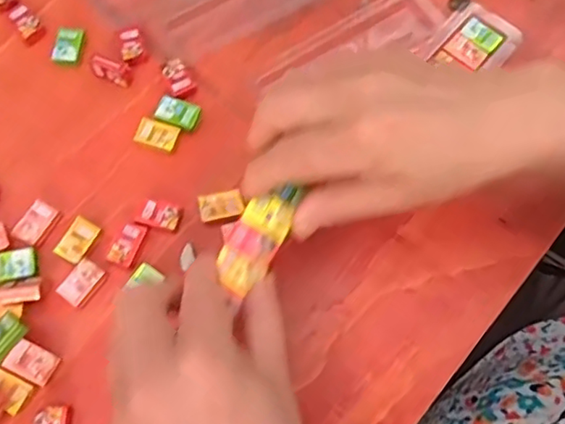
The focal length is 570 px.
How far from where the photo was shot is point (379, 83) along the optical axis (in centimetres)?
24.8

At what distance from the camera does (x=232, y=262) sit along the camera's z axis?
0.29 meters

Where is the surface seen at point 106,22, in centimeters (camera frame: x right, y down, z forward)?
(-11.7, -12.6, 38.4)

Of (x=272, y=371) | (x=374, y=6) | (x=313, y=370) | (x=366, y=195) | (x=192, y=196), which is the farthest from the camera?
(x=374, y=6)

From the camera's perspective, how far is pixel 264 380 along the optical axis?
0.750ft

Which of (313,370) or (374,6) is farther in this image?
(374,6)

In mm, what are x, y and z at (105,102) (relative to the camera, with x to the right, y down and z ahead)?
(-113, -70, 369)

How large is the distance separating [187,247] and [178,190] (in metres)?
0.04

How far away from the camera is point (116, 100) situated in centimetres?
36.9

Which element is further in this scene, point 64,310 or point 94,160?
point 94,160

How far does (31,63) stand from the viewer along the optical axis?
37.8 centimetres

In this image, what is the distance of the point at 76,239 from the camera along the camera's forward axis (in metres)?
0.33

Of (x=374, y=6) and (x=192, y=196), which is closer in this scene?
(x=192, y=196)

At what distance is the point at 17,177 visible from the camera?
13.86 inches

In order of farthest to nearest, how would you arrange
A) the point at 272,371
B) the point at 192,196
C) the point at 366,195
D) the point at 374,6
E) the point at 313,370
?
the point at 374,6 → the point at 192,196 → the point at 313,370 → the point at 366,195 → the point at 272,371

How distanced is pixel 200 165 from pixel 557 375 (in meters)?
0.26

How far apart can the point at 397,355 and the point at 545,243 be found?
105 millimetres

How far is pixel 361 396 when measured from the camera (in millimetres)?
309

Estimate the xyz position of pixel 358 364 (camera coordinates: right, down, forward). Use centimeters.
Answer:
(4.3, 8.6, 31.5)

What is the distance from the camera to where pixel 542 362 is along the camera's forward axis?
0.38 meters

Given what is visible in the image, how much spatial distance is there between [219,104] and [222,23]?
61mm

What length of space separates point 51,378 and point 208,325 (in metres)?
0.13

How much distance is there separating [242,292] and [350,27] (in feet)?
0.67
